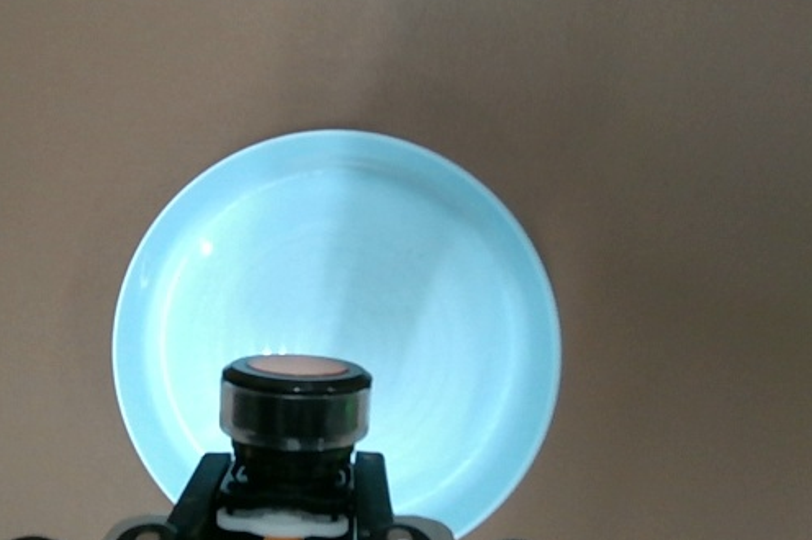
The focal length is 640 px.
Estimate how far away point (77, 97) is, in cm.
28.0
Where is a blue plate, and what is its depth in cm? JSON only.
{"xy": [351, 246], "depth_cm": 27.2}
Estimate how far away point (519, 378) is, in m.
0.270
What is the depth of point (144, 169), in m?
0.281
